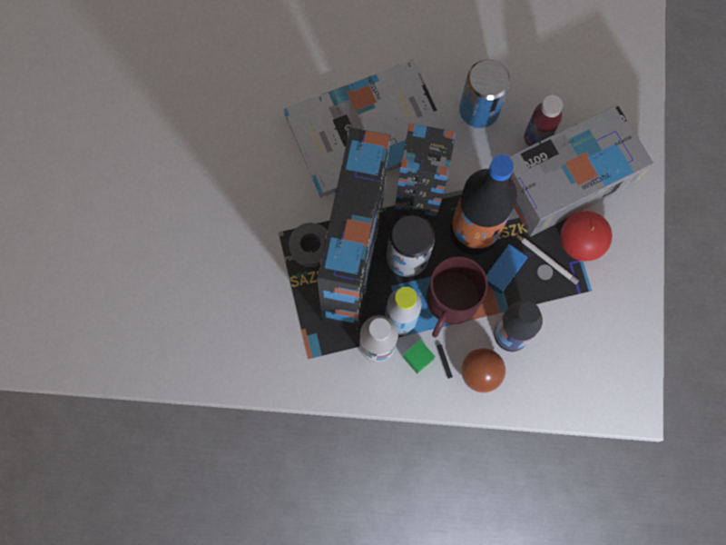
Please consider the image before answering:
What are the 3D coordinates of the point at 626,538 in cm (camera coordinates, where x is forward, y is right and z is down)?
(220.4, 56.6, 57.0)

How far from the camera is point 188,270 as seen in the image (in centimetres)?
159.4

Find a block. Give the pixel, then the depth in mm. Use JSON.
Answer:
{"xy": [418, 356], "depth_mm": 1532}

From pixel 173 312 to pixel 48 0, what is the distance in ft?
1.890

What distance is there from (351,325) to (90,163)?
1.623 feet

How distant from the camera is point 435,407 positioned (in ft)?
5.078

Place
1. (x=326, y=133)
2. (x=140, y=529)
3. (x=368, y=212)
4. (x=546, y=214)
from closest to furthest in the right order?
1. (x=368, y=212)
2. (x=546, y=214)
3. (x=326, y=133)
4. (x=140, y=529)

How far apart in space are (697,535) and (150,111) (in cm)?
145.3

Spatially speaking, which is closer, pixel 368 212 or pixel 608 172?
pixel 368 212

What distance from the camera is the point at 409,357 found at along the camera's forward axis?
5.025 ft

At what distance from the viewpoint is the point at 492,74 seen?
1.549m

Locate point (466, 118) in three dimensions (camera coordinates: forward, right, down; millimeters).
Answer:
(1638, 166, -245)

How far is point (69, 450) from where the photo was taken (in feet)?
7.321

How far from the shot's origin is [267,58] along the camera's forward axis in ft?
5.521

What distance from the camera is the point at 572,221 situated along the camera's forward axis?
1.560 meters

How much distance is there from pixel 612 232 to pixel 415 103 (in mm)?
373

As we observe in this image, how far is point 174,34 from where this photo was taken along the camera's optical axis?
66.56 inches

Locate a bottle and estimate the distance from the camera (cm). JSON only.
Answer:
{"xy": [404, 309], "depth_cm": 143.6}

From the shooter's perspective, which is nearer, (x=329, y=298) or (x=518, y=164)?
(x=329, y=298)
